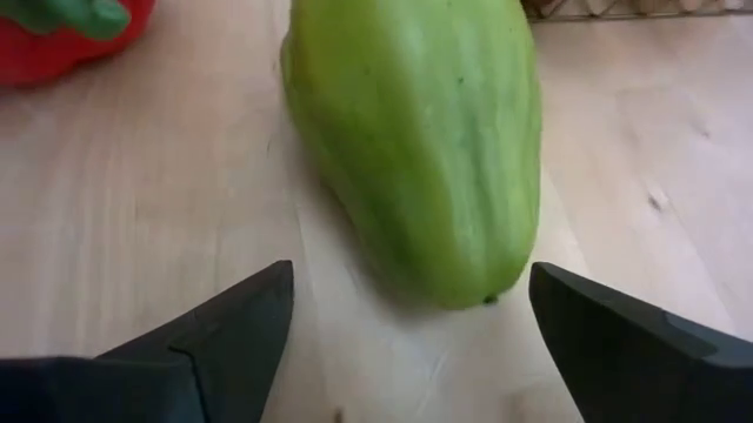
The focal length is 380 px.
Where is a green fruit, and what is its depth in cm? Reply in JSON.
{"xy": [412, 81], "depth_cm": 8.4}
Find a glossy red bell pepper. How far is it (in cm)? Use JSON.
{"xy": [59, 33], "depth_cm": 11.0}
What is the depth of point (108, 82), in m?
0.12
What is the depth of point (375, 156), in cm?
9.1
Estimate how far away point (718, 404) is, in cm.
5.3
